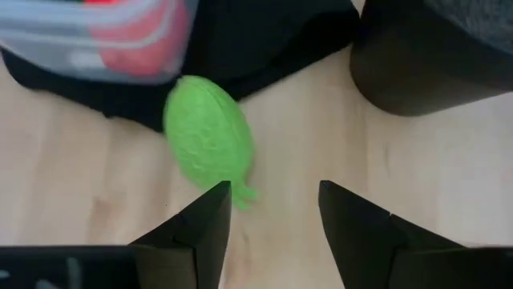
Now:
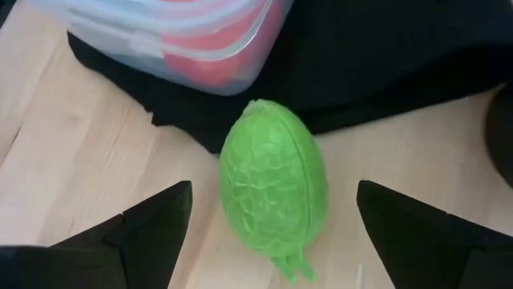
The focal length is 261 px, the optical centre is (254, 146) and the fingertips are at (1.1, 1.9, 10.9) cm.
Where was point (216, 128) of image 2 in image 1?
[157, 110]
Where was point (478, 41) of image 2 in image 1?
[326, 12]
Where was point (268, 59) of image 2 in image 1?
[188, 49]
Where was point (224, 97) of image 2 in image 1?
[157, 86]
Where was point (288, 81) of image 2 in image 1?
[207, 63]
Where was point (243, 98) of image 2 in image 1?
[173, 82]
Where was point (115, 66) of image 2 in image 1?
[56, 79]
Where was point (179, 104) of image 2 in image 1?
[122, 99]
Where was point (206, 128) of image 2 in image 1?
[148, 113]
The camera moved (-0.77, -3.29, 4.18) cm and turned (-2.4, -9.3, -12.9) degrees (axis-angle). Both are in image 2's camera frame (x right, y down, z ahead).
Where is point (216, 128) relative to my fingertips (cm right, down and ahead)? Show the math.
Match in image 1: (157, 110)
Lens distortion: small
With the camera's turn undone = (157, 110) rotated by (2.4, 9.3, 12.9) degrees = (213, 85)
Parallax in y = 85 − 128 = -43 px
Pixels from centre = 85 − 146 = -61 px
Depth = (focal length × move down − pixels from centre × move ahead) / parallax = (261 × (-3.29) − (-61) × 4.18) / (-43) = (-858.69 − (-254.98)) / (-43) = -603.71 / (-43) = 14.0 cm
Right of the camera = (x − centre x) × depth / focal length = (216 − 254) × 14.0 / 261 = -2.0 cm
Down from the camera = (y − centre y) × depth / focal length = (128 − 146) × 14.0 / 261 = -1.0 cm
Offset = (right, down, depth) − fingertips = (-2.0, -1.0, 14.0) − (1.1, 1.9, 10.9) = (-3.1, -2.9, 3.1) cm
Would the fingertips close on that exact spot? no
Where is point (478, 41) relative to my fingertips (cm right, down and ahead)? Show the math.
Match in image 1: (326, 12)
Lens distortion: small
With the camera's turn undone = (326, 12) rotated by (2.4, 9.3, 12.9) degrees = (409, 14)
Parallax in x = 409 − 478 = -69 px
Pixels from centre = 409 − 254 = 155 px
Depth = (focal length × move right − pixels from centre × move ahead) / parallax = (261 × (-0.77) − 155 × 4.18) / (-69) = (-200.97 − 647.9) / (-69) = -848.87 / (-69) = 12.3 cm
Right of the camera = (x − centre x) × depth / focal length = (478 − 254) × 12.3 / 261 = 10.6 cm
Down from the camera = (y − centre y) × depth / focal length = (41 − 146) × 12.3 / 261 = -4.9 cm
Offset = (right, down, depth) − fingertips = (10.6, -4.9, 12.3) − (1.1, 1.9, 10.9) = (9.5, -6.8, 1.4) cm
Would the fingertips close on that exact spot? no
